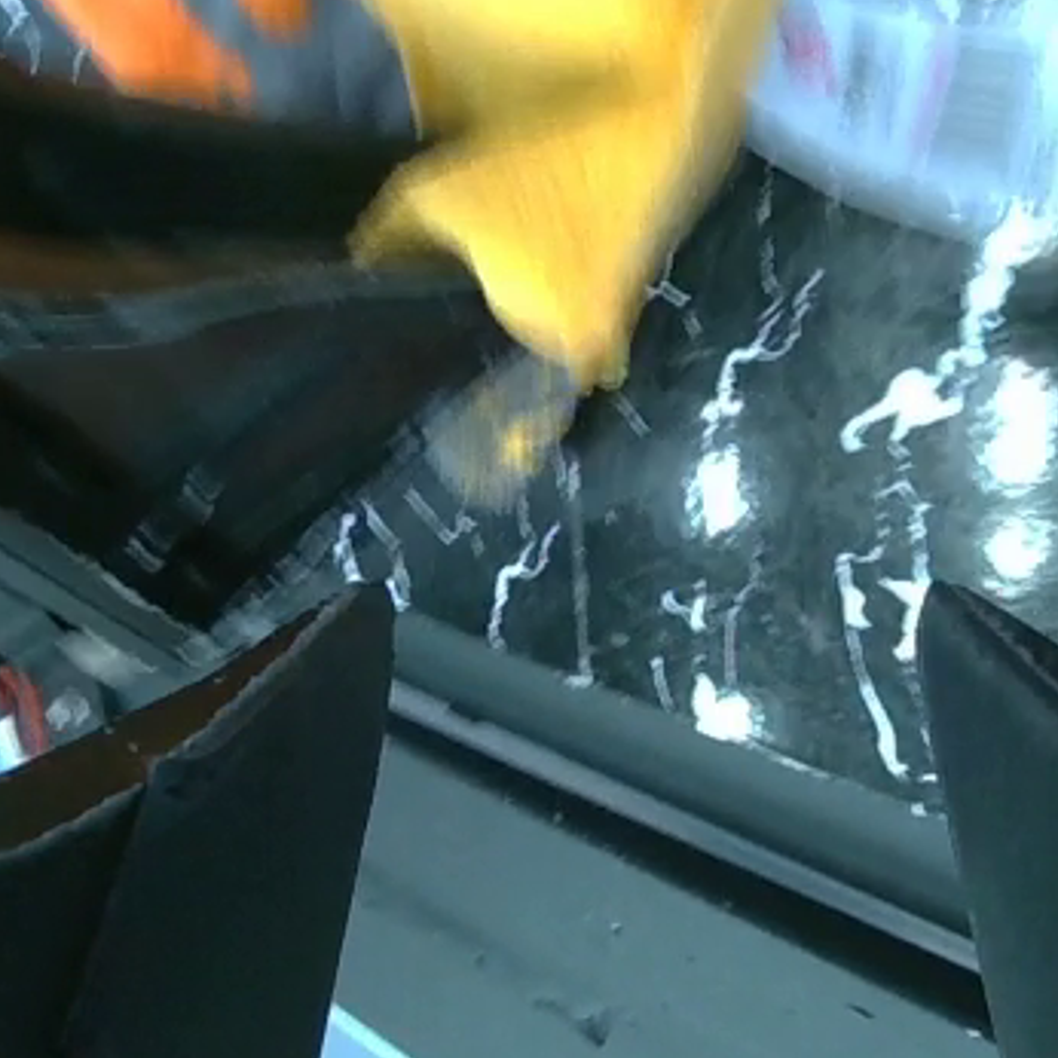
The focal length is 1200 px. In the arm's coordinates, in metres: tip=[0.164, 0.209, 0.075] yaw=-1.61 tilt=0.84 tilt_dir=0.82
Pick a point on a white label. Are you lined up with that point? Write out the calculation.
White label: at (921, 117)
Going straight down, the gripper lands at: (914, 463)
Error right in the picture ≈ -0.002 m
Error up in the picture ≈ 0.054 m
Picture right, in the arm's axes = (cos(yaw), sin(yaw)) = (cos(-1.61), sin(-1.61)) = (-0.039, -0.999)
Picture up, in the arm's axes = (-sin(yaw), cos(yaw)) = (0.999, -0.039)
Move = error right × picture right + error up × picture up = -0.002 × (-0.039, -0.999) + 0.054 × (0.999, -0.039) = (0.054, 0.000) m
Goal = tip + move = (0.164, 0.209) + (0.054, 0.000) = (0.218, 0.209) m
Length of the move = √(0.054² + 0.000²) = 0.054 m
Lined up (within 0.02 m)? 0.054 ≥ 0.02, so no
